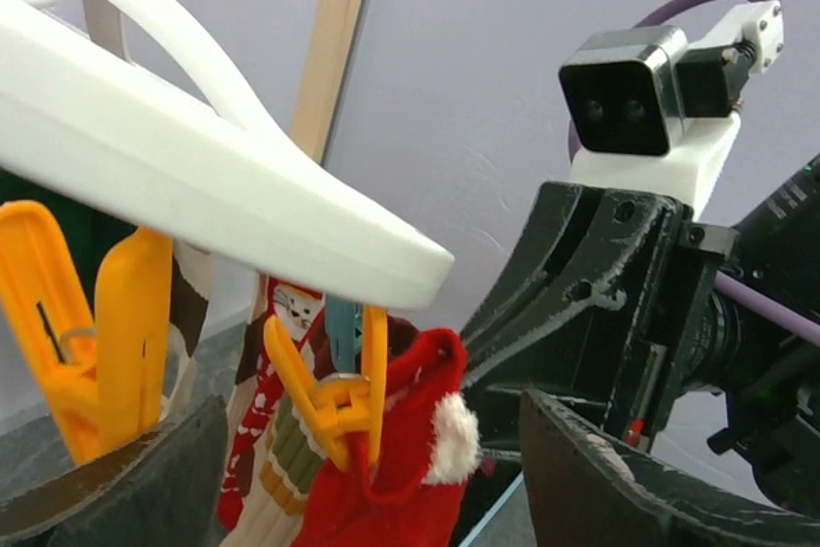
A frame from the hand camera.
How far do I shift left or right to line up with the red sock at (429,447)? In m, please.

right: 0.016

What distance separates the red sock at (429,447) from the camera? In m, please. Digits only.

0.173

